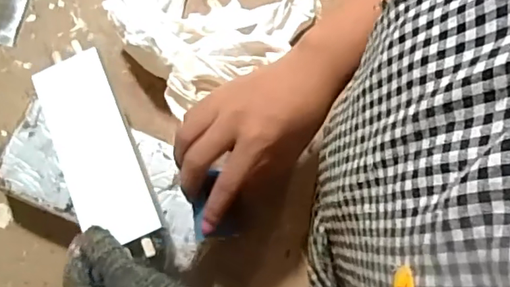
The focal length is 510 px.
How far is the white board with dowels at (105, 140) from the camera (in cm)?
45.1
